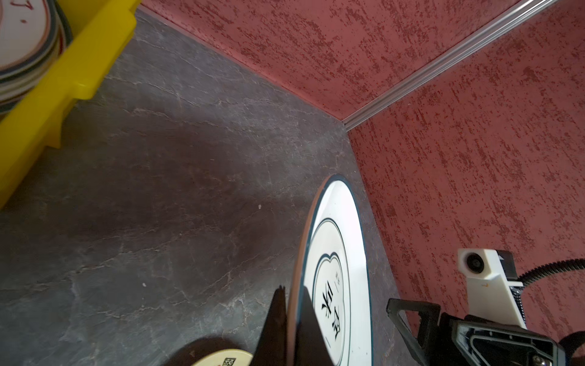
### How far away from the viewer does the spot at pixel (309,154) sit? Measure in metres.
0.501 m

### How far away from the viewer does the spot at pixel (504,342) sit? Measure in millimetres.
172 mm

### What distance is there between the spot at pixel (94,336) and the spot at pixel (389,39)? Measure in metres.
0.679 m

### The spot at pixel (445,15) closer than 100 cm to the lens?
Yes

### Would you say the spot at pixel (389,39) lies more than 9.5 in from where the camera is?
Yes

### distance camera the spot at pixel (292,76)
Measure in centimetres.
52.9 cm

